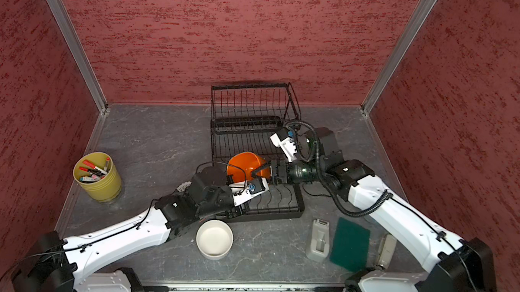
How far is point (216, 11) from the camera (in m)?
0.926
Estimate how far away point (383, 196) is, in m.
0.484
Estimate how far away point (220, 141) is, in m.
1.083
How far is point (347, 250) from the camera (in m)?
0.842
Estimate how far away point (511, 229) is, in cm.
64.4
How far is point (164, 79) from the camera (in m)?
1.162
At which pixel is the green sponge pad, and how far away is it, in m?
(350, 247), 0.852 m
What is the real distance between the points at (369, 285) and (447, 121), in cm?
55.2
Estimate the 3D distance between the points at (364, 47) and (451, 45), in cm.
27.1
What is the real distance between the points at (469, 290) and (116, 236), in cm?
55.4
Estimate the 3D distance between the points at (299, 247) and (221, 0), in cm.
82.2
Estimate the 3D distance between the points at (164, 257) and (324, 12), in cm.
94.4
